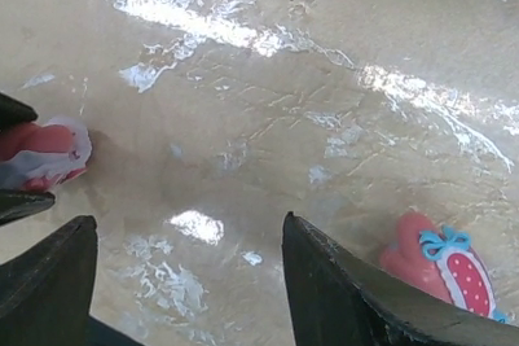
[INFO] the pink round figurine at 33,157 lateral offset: 0.07 metres to the left
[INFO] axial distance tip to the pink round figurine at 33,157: 0.07 metres
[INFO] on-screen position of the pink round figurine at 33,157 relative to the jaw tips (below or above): above
